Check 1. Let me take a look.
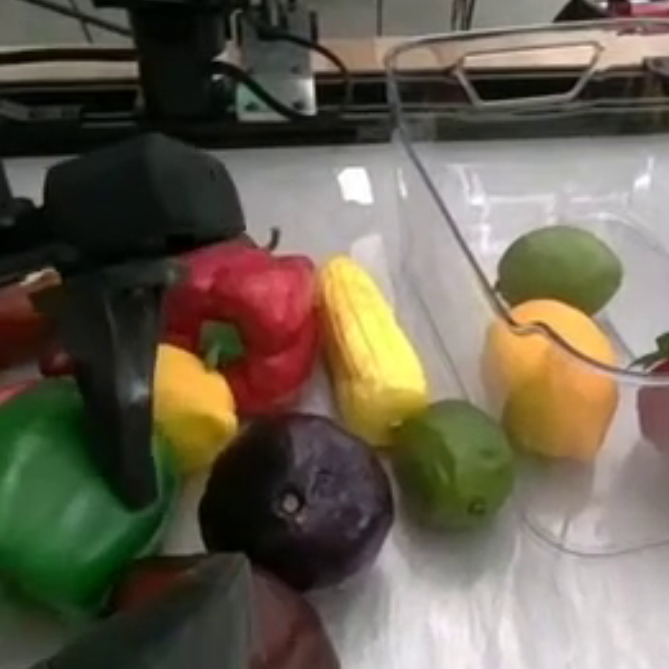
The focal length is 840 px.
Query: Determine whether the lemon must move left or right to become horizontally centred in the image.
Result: left
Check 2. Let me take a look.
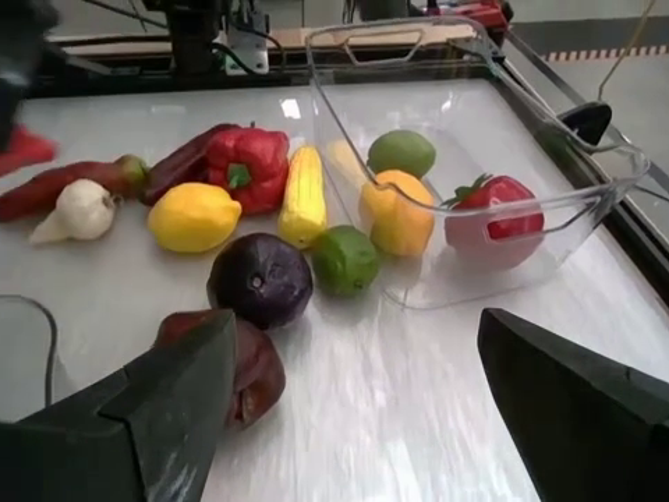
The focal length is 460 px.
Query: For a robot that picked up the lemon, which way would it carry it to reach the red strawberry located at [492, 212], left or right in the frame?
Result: right
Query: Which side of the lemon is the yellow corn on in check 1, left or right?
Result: left
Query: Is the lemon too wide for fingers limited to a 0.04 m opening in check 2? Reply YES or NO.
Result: YES
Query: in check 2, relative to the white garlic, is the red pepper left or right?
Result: right
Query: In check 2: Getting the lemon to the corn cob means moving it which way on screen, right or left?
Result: right
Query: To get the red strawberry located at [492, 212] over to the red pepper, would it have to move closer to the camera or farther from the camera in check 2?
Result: farther
